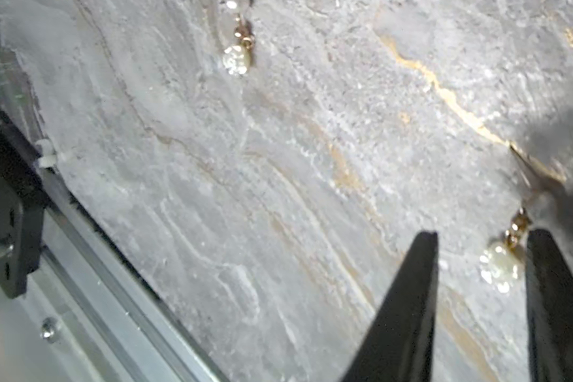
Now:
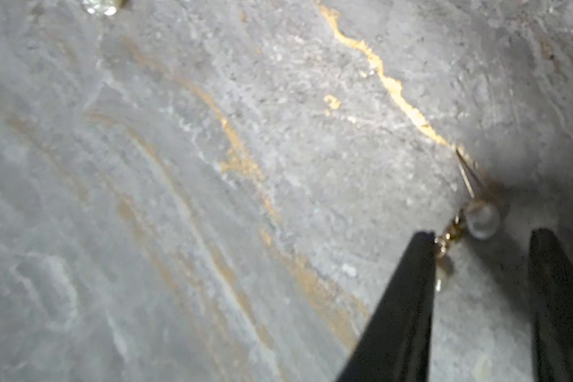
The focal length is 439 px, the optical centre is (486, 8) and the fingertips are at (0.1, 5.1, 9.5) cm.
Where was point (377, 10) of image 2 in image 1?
[425, 31]
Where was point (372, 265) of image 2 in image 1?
[459, 258]
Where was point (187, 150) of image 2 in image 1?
[309, 172]
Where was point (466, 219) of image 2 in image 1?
[526, 210]
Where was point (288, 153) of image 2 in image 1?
[379, 165]
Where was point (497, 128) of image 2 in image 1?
[542, 120]
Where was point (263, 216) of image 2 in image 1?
[370, 221]
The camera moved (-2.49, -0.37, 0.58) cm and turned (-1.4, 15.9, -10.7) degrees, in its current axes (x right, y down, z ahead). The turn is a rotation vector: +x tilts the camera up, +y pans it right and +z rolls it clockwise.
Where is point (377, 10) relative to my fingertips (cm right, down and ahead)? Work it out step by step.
In image 1: (425, 31)
Lens distortion: small
Corrected for the turn = (425, 31) rotated by (1.4, -15.9, 10.7) degrees = (291, -3)
Shift in x = 291 - 377 = -86 px
Pixels from centre = 291 - 486 = -195 px
Depth = (focal length * move right - pixels from centre * move ahead) / shift = (439 * (-2.49) - (-195) * 0.58) / (-86) = (-1093.11 - (-113.1)) / (-86) = -980.01 / (-86) = 11.4 cm
Right of the camera = (x - centre x) * depth / focal length = (377 - 486) * 11.4 / 439 = -2.8 cm
Down from the camera = (y - centre y) * depth / focal length = (10 - 8) * 11.4 / 439 = 0.1 cm
Offset = (right, down, depth) - fingertips = (-2.8, 0.1, 11.4) - (0.1, 5.1, 9.5) = (-2.9, -5.0, 1.9) cm
Is that point where the fingertips would close? no
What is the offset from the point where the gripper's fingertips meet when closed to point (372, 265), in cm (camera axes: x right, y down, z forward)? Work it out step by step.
In image 1: (459, 258)
Lens distortion: small
Corrected for the turn = (459, 258) rotated by (1.4, -15.9, 10.7) degrees = (284, 240)
Shift in x = 284 - 372 = -88 px
Pixels from centre = 284 - 486 = -202 px
Depth = (focal length * move right - pixels from centre * move ahead) / shift = (439 * (-2.49) - (-202) * 0.58) / (-88) = (-1093.11 - (-117.16)) / (-88) = -975.95 / (-88) = 11.1 cm
Right of the camera ≈ -2.9 cm
Down from the camera ≈ 6.1 cm
Offset = (right, down, depth) - fingertips = (-2.9, 6.1, 11.1) - (0.1, 5.1, 9.5) = (-3.0, 1.0, 1.6) cm
Is that point where the fingertips would close? maybe
